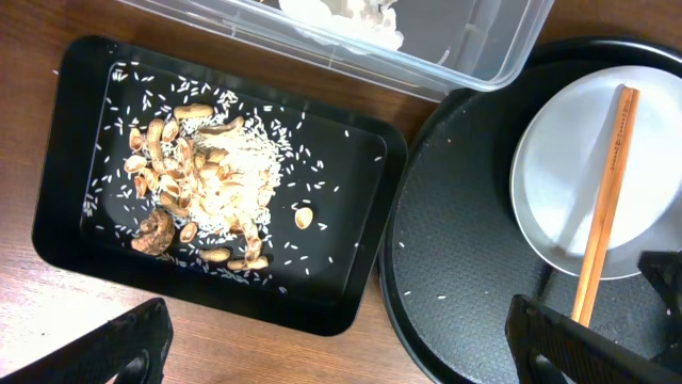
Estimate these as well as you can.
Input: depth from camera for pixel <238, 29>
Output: Around 291 mm.
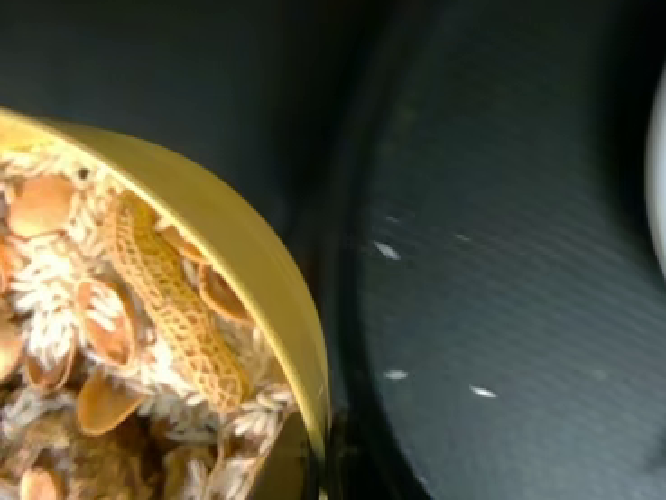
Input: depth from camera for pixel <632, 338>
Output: Around 216 mm.
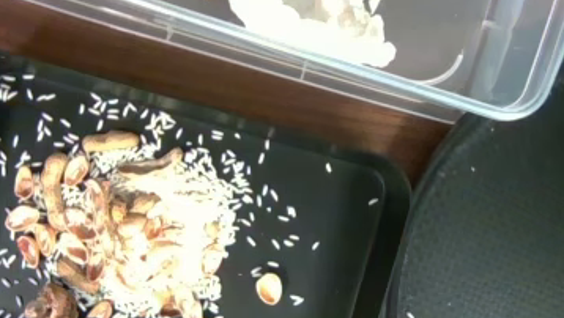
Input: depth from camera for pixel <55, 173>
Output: Around 334 mm.
